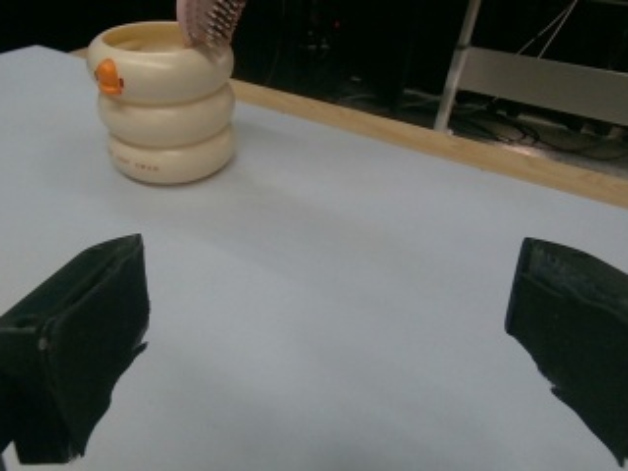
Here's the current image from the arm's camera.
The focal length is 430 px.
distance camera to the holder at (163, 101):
0.28 meters
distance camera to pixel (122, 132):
0.29 meters
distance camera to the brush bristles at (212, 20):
0.27 meters
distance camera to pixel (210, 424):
0.19 meters
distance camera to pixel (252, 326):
0.23 meters
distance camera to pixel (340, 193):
0.33 meters
